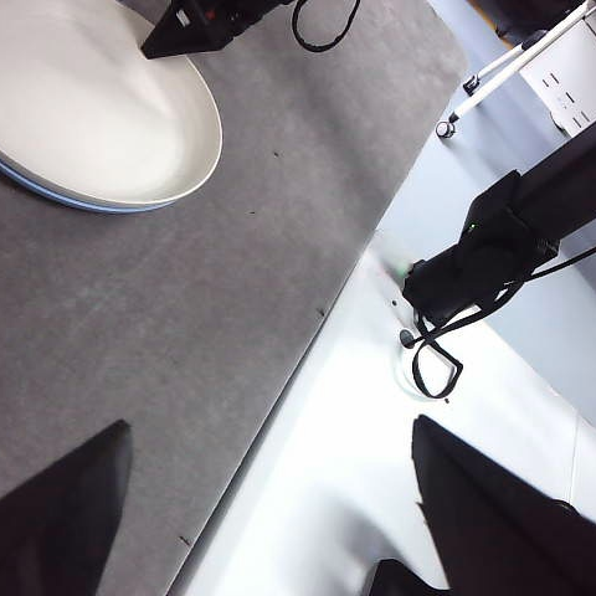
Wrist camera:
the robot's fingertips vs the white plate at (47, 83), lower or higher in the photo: Lower.
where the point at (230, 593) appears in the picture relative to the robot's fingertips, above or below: Below.
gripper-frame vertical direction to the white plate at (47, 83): Up.
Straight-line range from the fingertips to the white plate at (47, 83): 386 millimeters.
